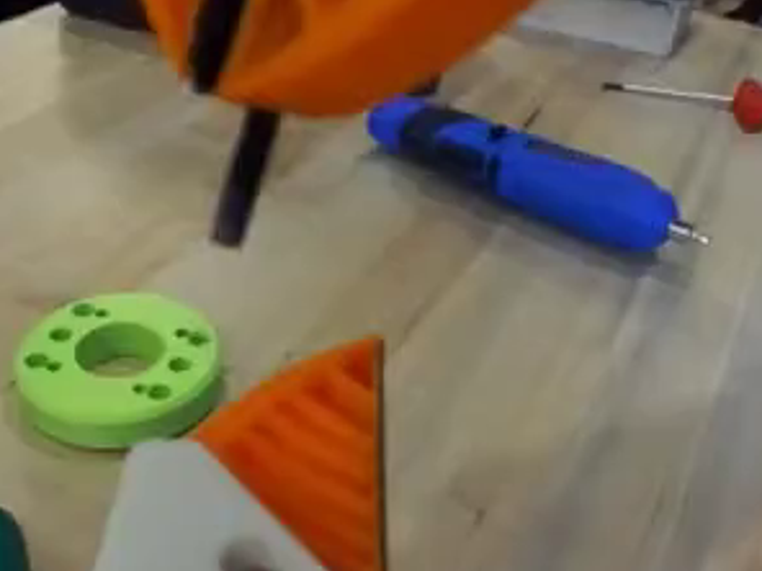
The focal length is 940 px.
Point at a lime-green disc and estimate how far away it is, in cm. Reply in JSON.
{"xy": [117, 366], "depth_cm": 42.8}
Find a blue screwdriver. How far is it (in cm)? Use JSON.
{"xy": [557, 183], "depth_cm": 53.7}
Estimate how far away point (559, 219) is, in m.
0.548
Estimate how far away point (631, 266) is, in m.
0.536
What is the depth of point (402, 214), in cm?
56.1
